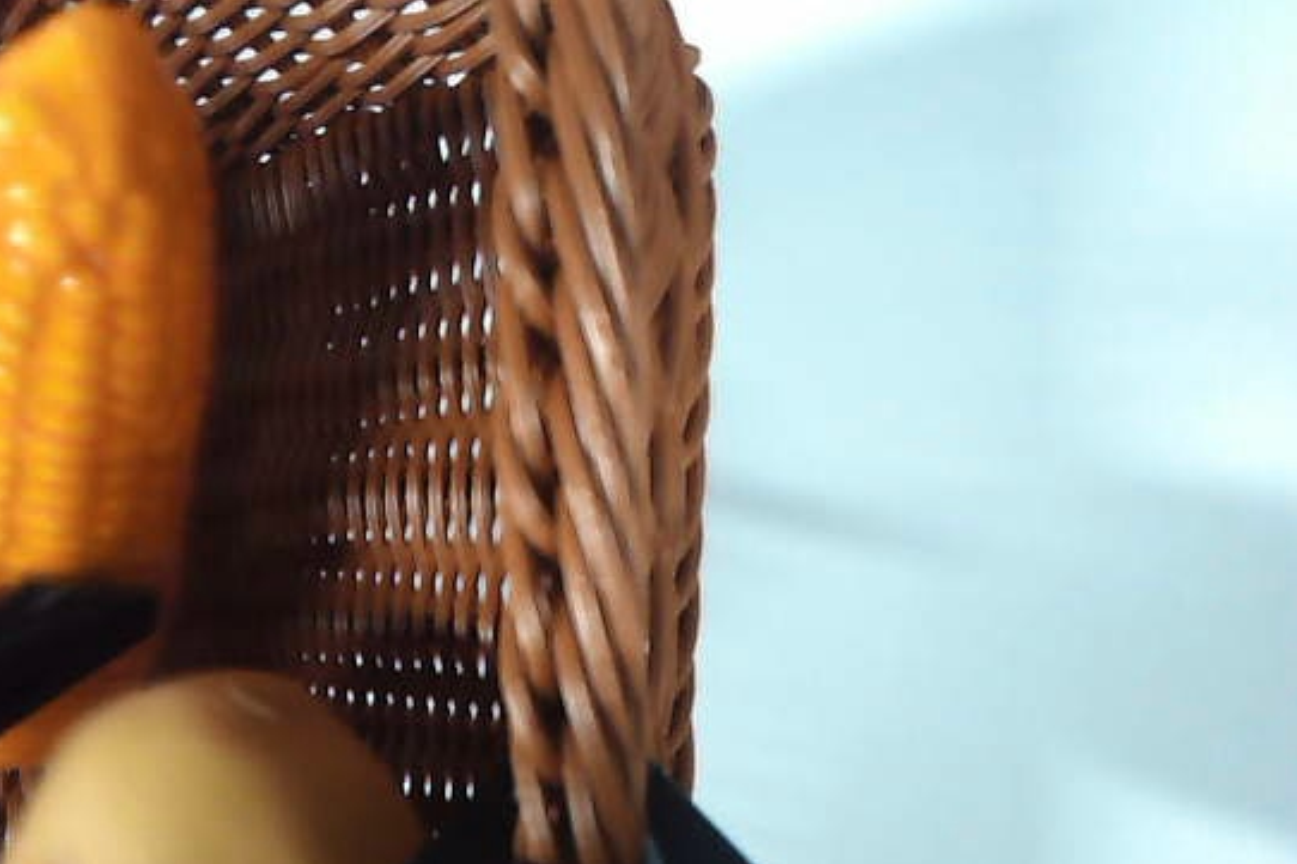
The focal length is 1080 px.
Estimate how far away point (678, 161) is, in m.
0.113
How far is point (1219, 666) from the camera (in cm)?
24.0
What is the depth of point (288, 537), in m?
0.207
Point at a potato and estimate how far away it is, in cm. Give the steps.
Location: (187, 836)
Opposite edges: (8, 840), (414, 814)
Apparent span = sqrt((414 - 8)^2 + (840 - 814)^2) = 407 px
Physical span ≈ 5.0 cm
Depth = focal length * physical span / apparent span = 1080 * 5.0 / 407 = 13.3 cm
